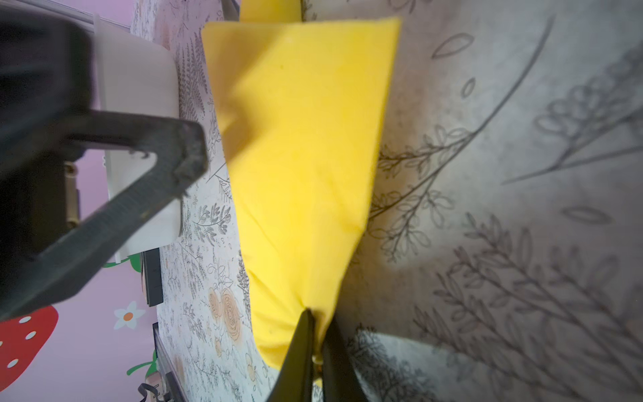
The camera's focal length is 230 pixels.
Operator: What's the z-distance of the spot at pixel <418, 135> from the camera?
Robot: 0.064 meters
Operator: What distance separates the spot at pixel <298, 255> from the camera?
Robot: 0.095 meters
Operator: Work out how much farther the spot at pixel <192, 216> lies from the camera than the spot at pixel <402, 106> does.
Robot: 0.187 meters
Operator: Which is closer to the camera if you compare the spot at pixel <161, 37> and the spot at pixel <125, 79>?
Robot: the spot at pixel <125, 79>
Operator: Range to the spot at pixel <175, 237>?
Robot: 0.288 meters
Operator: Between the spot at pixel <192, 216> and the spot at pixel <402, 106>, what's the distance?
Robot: 0.254 meters
